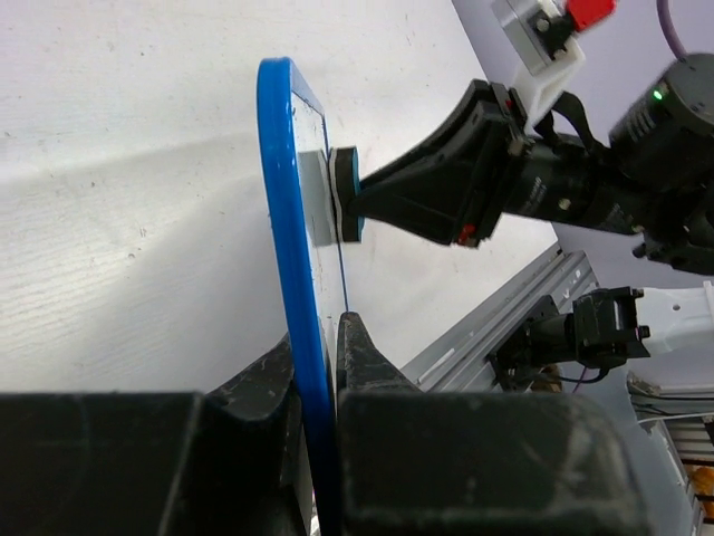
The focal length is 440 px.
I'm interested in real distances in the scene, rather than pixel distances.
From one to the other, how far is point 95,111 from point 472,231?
285 mm

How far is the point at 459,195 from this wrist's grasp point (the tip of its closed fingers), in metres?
0.180

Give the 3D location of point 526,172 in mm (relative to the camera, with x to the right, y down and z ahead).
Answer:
(113, -63, 277)

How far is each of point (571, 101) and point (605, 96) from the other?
522 millimetres

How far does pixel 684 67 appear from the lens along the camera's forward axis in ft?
0.752

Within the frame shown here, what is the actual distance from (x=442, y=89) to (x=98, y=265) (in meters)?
0.533

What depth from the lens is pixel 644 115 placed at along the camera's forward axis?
0.240 meters

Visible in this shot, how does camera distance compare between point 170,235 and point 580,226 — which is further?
point 170,235

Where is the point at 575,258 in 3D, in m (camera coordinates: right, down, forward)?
(0.406, -0.025, 0.781)

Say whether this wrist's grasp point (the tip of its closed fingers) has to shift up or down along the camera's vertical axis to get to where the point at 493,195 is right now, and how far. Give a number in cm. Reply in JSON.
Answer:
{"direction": "up", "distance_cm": 6.6}

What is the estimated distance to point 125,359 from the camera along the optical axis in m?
0.286

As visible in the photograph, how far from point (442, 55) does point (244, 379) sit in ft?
2.296

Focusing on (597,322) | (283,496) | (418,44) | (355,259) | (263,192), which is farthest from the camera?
(418,44)

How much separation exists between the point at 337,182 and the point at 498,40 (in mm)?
609

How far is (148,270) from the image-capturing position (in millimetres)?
310

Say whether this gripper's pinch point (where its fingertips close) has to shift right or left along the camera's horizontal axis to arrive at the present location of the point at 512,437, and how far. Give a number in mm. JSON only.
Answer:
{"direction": "right", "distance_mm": 17}

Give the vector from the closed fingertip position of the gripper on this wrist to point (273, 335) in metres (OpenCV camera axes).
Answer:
(-0.056, 0.035, 0.211)

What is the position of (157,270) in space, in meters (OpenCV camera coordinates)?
(-0.137, -0.001, 0.314)

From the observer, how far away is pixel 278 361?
9.8cm

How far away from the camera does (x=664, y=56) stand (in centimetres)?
62.3

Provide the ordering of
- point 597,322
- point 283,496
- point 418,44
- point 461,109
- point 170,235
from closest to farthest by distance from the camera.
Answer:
point 283,496 → point 461,109 → point 170,235 → point 597,322 → point 418,44

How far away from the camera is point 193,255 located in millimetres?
334

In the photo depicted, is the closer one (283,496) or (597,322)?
(283,496)

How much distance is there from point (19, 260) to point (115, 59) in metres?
0.174

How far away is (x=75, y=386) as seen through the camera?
0.265 meters

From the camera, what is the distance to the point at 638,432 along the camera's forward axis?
76.1cm

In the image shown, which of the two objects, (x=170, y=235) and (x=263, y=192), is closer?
(x=170, y=235)
